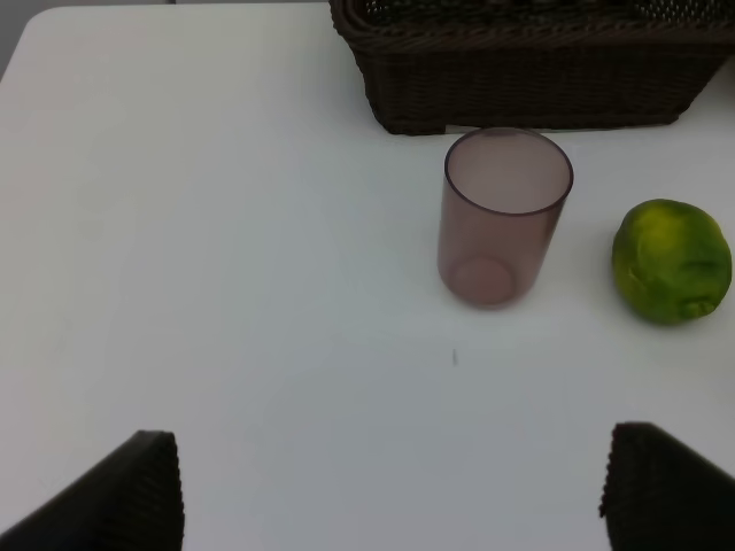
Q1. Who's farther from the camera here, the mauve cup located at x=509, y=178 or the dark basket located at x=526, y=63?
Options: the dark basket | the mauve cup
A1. the dark basket

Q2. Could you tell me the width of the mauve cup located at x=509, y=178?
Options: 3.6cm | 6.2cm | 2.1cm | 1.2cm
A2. 6.2cm

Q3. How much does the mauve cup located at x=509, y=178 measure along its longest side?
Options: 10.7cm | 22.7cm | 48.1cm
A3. 10.7cm

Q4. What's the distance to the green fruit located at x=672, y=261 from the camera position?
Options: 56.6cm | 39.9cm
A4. 39.9cm

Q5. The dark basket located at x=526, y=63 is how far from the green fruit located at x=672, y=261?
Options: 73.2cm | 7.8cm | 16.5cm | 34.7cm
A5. 16.5cm

